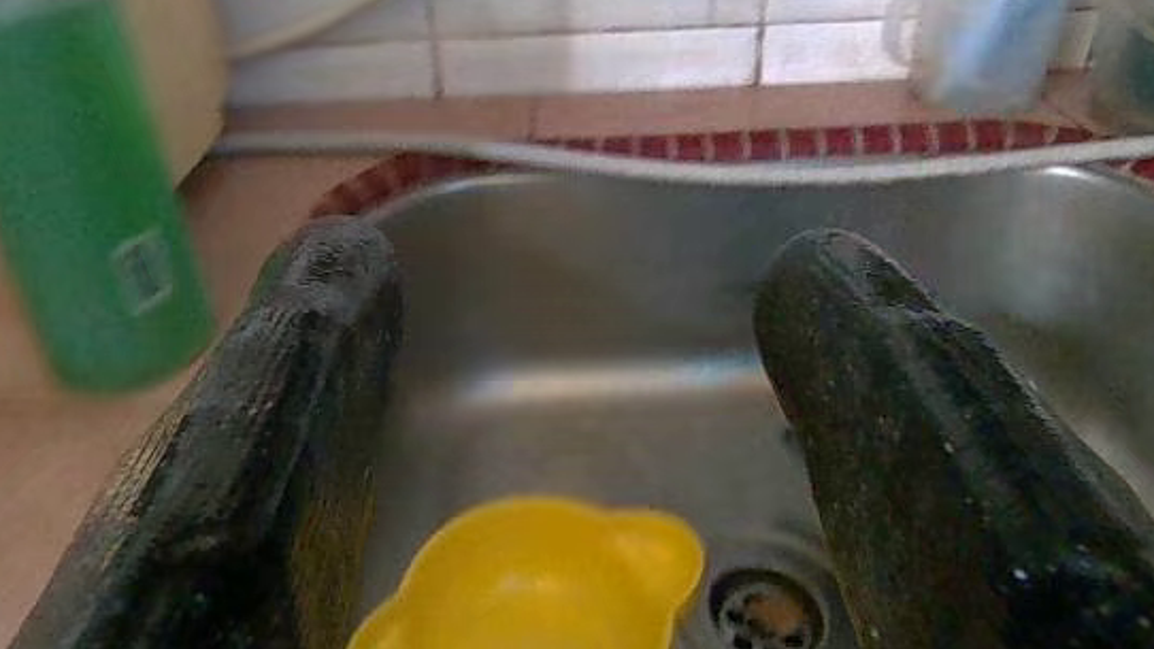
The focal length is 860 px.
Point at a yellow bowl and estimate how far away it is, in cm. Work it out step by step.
Location: (524, 613)
Edge pixels: (377, 608), (686, 608)
Apparent size = 686 - 377 = 309 px
True size: about 11.7 cm
Depth = focal length * true size / apparent size = 860 * 11.7 / 309 = 32.6 cm
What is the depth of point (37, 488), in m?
0.26
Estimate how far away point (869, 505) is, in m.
0.08
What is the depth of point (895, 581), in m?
0.07
